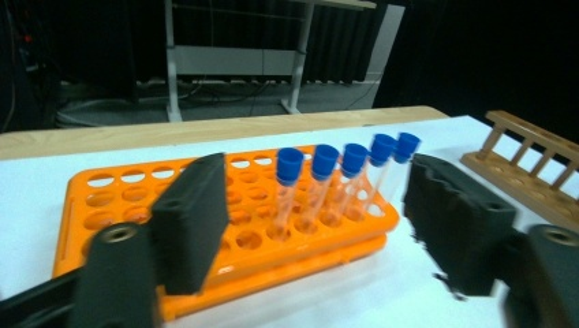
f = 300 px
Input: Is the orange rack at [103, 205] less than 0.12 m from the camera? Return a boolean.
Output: False
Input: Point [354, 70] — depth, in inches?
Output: About 103.5 in
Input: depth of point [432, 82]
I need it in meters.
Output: About 1.336 m
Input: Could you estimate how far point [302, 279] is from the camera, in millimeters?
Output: About 239 mm
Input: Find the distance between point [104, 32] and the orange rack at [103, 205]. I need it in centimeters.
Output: About 150.5 cm
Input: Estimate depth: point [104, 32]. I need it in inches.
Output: About 53.6 in
